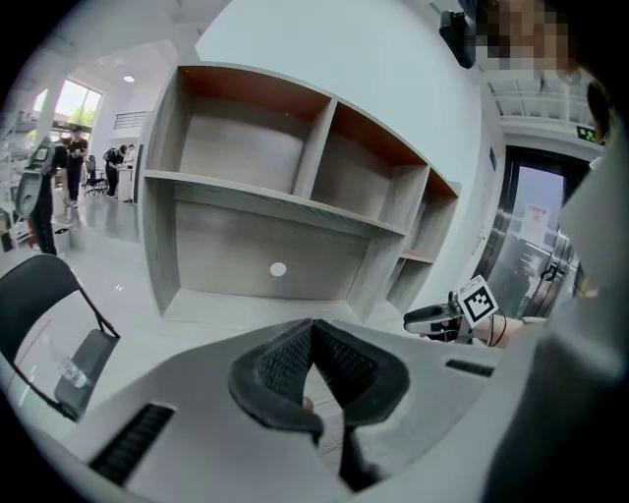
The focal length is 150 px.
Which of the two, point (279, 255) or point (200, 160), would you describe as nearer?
point (200, 160)

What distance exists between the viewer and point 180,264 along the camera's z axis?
346 millimetres

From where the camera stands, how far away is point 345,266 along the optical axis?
52.8 cm

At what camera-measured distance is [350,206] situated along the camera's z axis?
0.444 metres

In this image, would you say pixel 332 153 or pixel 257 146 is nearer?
pixel 257 146

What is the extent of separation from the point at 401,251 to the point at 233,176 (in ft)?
1.629

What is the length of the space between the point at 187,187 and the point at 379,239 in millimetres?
572

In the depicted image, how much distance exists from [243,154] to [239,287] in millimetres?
381

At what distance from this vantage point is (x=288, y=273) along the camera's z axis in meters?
0.471

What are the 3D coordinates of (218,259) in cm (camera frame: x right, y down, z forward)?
(-27.2, 3.1, 38.3)

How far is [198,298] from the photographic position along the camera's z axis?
1.206 feet

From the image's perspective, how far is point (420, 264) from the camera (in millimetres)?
552

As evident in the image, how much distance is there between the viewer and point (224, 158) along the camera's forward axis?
293 mm

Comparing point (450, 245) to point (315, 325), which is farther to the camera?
point (450, 245)

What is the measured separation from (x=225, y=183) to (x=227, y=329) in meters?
0.339

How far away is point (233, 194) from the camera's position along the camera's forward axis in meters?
0.320

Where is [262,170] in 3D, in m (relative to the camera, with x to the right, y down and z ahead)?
(-0.127, -0.198, 0.335)
